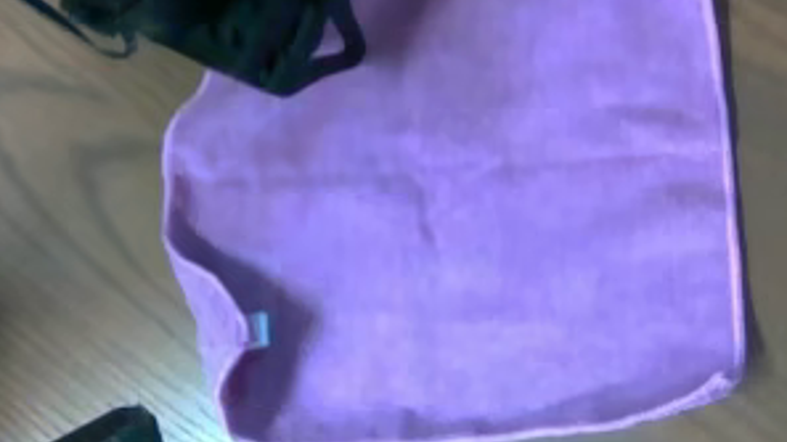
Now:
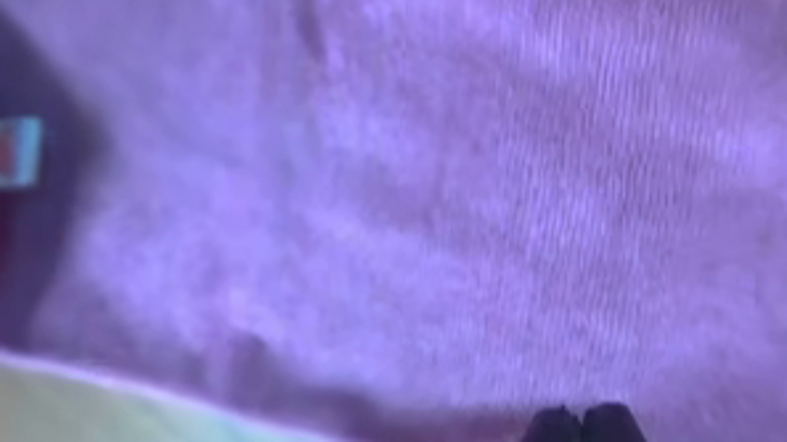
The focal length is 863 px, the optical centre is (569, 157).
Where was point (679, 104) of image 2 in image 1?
[619, 222]
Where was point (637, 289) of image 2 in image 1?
[604, 314]
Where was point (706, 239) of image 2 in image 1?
[636, 284]
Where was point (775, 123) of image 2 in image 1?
[663, 227]
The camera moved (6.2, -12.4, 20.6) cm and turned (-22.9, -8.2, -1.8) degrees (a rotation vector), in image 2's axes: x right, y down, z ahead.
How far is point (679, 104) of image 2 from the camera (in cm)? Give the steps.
Same point in image 1: (619, 222)
Lens distortion: small
Without the rotation = (619, 222) rotated by (22.9, 8.2, 1.8) degrees = (756, -132)
Disparity in y = -132 - 104 = -236 px
Pixels from centre = -132 - 157 = -289 px
Depth = (focal length * move down - pixels from centre * move ahead) / disparity = (863 * (-12.4) - (-289) * 20.6) / (-236) = (-10701.2 - (-5953.4)) / (-236) = -4747.8 / (-236) = 20.1 cm
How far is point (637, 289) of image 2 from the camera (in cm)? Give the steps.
Same point in image 1: (604, 314)
Lens distortion: small
Without the rotation = (604, 314) rotated by (22.9, 8.2, 1.8) degrees = (732, -33)
Disparity in y = -33 - 289 = -322 px
Pixels from centre = -33 - 157 = -190 px
Depth = (focal length * move down - pixels from centre * move ahead) / disparity = (863 * (-12.4) - (-190) * 20.6) / (-322) = (-10701.2 - (-3914)) / (-322) = -6787.2 / (-322) = 21.1 cm
